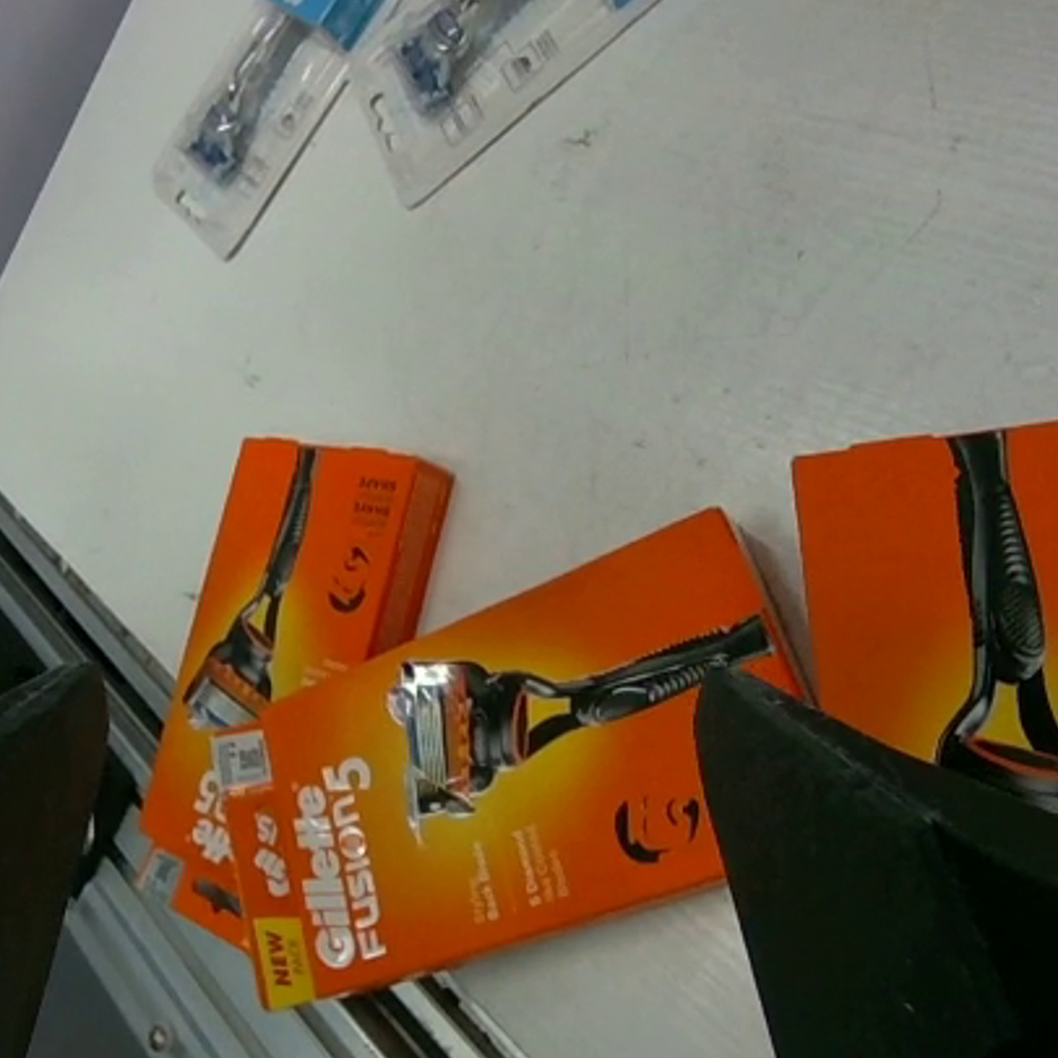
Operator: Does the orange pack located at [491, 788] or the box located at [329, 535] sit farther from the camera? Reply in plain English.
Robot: When the orange pack located at [491, 788] and the box located at [329, 535] are compared by camera distance, the farther is the box.
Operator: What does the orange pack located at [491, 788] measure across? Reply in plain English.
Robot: A gripper closing on the orange pack located at [491, 788] needs an opening of about 98 mm.
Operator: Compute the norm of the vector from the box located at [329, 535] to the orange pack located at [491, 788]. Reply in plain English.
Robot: The distance from the box located at [329, 535] to the orange pack located at [491, 788] is 129 mm.
